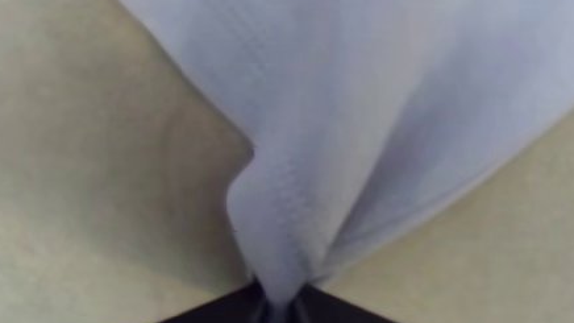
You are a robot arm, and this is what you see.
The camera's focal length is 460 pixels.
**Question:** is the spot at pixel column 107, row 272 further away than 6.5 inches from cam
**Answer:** Nope.

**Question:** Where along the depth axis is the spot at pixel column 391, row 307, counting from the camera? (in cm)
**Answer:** 12.7 centimeters.

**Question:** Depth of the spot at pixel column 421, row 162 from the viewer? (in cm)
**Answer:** 11.3 centimeters.

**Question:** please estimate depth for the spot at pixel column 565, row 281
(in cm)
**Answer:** 14.3 centimeters.

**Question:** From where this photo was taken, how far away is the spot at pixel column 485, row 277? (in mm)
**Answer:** 132 millimeters.

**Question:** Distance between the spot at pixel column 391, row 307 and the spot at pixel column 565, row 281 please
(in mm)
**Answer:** 76 millimeters.

